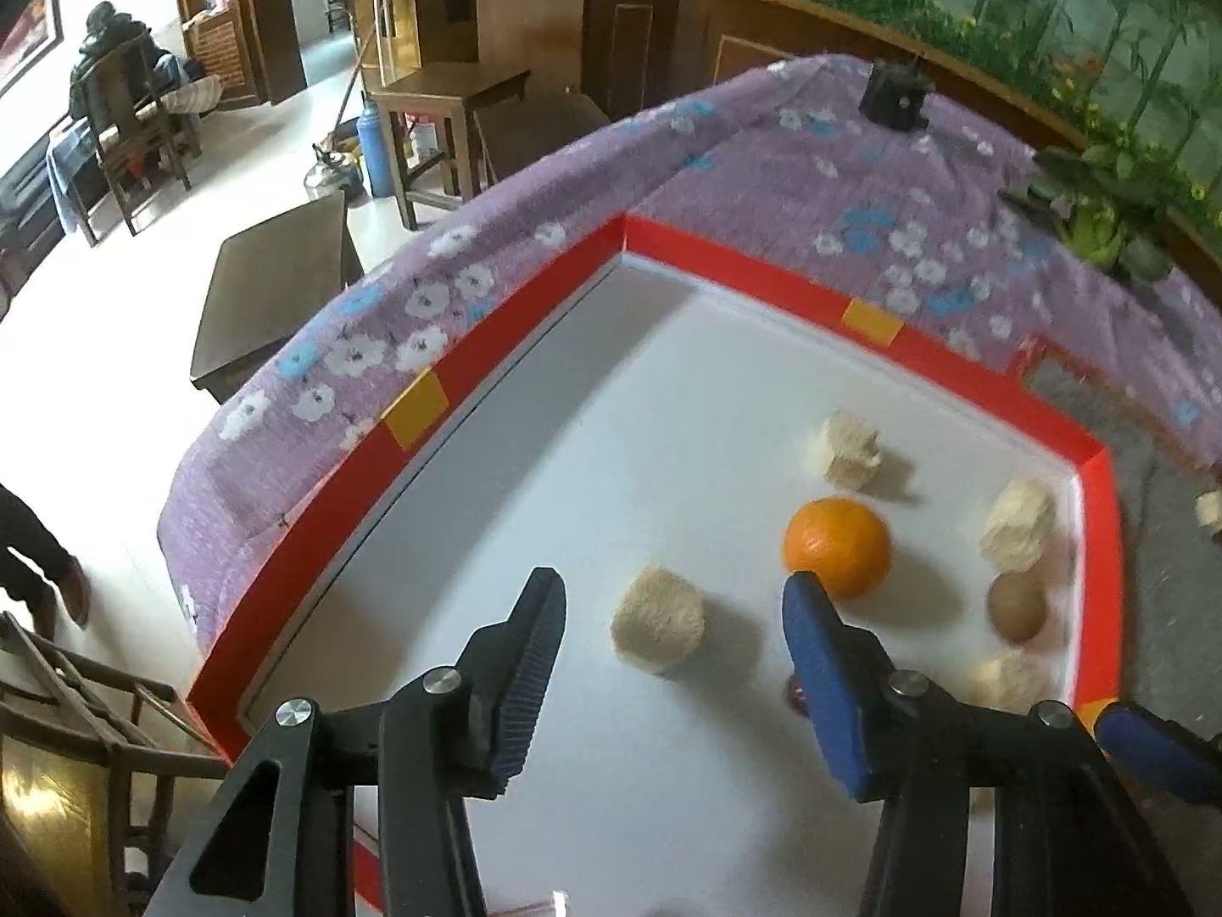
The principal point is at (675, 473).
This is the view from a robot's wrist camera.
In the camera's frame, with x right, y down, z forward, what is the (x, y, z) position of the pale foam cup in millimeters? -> (-4, 42, 134)
